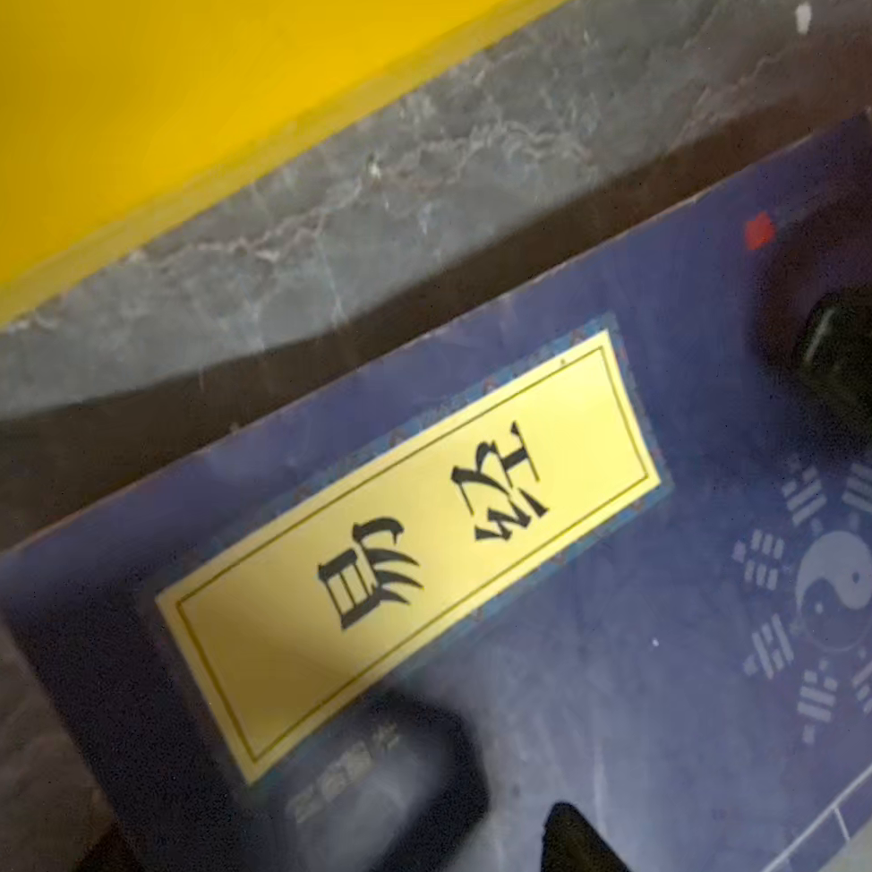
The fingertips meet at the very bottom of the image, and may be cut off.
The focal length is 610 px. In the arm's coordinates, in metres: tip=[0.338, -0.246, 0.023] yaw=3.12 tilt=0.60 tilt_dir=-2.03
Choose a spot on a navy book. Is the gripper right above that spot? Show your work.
Navy book: pixel (656, 707)
Spot straight below the gripper: (342, 846)
Gap right in the image ≈ 0.062 m
Gap up in the image ≈ 0.015 m
Image right, in the arm's axes = (cos(yaw), sin(yaw)) = (cos(3.12), sin(3.12)) = (-1.000, 0.022)
Image up, in the arm's axes = (-sin(yaw), cos(yaw)) = (-0.022, -1.000)
Move = gap right · image right + gap up · image up = 0.062 · (-1.000, 0.022) + 0.015 · (-0.022, -1.000) = (-0.062, -0.014) m
Goal = tip + move = (0.338, -0.246) + (-0.062, -0.014) = (0.276, -0.260) m
Length of the move = √((-0.062)² + (-0.014)²) = 0.064 m
Lined up (within 0.02 m)? 0.064 ≥ 0.02, so no
